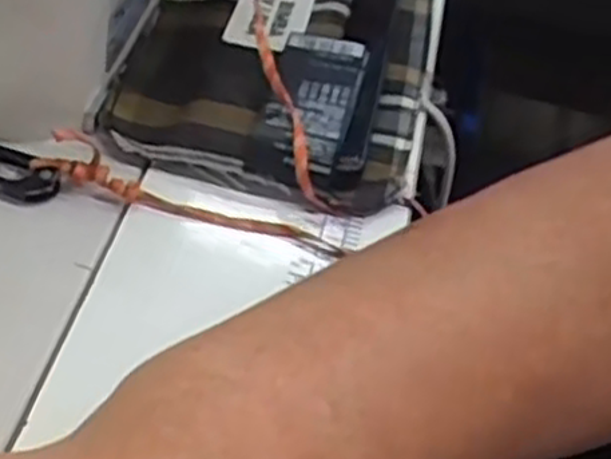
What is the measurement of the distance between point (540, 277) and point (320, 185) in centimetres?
11.2

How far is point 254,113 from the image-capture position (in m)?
0.380

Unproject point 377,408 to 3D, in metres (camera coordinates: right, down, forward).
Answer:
(0.018, 0.046, 0.244)

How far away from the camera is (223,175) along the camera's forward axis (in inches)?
14.53

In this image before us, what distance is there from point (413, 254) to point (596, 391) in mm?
66

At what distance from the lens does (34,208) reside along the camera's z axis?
34.4cm

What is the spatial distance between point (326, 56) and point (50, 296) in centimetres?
16.3

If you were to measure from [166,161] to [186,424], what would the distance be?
0.541 ft

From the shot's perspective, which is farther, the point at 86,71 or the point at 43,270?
the point at 86,71

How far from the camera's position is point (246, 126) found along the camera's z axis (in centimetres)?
37.8

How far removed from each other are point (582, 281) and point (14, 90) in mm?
216

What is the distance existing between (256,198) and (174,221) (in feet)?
0.112

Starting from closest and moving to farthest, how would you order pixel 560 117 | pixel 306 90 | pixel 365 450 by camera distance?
pixel 365 450
pixel 306 90
pixel 560 117

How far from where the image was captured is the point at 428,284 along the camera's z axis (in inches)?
10.71

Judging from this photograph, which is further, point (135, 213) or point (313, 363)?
point (135, 213)

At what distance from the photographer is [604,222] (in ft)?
0.970

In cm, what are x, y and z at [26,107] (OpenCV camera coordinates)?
(-10.9, -4.7, 35.5)

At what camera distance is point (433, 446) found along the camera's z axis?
0.249m

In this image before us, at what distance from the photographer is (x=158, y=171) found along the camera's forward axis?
0.368 m

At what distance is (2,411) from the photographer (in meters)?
0.297

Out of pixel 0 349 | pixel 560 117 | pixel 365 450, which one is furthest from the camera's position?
pixel 560 117

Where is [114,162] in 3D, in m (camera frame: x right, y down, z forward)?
(-0.077, -0.027, 0.371)

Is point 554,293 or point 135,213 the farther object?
point 135,213
